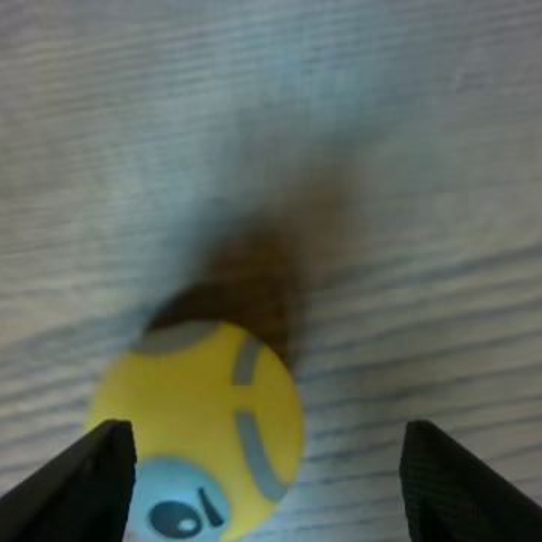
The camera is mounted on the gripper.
Q: Measured only along the gripper's pointing direction, how far away from the fingertips is the round yellow toy at pixel [200, 390] in millimetres?
A: 24 mm.
Q: Is the round yellow toy at pixel [200, 390] positioned to the left or right of the gripper in this frame?
A: Left.
